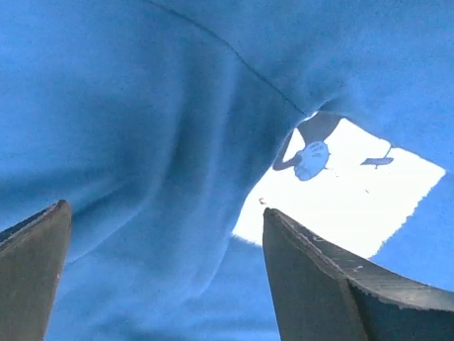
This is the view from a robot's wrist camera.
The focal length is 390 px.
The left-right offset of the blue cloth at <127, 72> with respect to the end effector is 0.018 metres left.
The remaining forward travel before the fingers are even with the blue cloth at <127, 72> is 0.057 metres.
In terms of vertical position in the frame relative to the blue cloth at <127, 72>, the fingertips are further down.
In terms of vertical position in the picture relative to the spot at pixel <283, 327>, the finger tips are further up.
